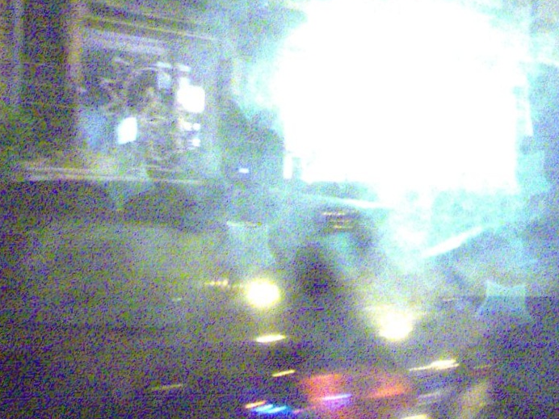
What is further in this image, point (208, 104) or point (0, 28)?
point (208, 104)

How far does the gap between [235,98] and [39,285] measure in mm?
9958

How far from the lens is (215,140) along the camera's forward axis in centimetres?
1266

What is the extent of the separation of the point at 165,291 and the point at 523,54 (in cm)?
1479

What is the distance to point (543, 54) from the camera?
1612 cm

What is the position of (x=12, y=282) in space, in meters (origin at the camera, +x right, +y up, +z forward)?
(-0.89, -0.24, 2.90)

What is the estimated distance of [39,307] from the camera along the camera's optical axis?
9.13 feet

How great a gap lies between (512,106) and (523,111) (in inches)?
9.5

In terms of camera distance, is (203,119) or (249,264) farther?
(203,119)

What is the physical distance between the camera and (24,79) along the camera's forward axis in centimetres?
1106

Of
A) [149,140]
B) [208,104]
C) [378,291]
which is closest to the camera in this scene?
[378,291]

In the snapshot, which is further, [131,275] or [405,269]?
[405,269]

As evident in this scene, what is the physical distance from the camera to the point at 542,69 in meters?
16.4

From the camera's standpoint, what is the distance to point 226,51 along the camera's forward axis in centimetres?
1246

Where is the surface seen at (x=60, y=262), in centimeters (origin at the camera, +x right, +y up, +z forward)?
(-72, -17, 284)

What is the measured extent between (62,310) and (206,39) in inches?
395

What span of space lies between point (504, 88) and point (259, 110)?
592cm

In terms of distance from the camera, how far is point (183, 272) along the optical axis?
2585mm

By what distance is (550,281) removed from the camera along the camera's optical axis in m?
4.43

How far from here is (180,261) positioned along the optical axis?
8.54ft

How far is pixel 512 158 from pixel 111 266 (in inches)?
575

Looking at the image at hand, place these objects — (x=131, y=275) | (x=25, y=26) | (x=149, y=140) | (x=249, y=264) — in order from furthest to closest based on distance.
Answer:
(x=149, y=140) > (x=25, y=26) > (x=131, y=275) > (x=249, y=264)

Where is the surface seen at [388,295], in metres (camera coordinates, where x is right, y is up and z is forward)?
(0.45, -0.34, 3.29)
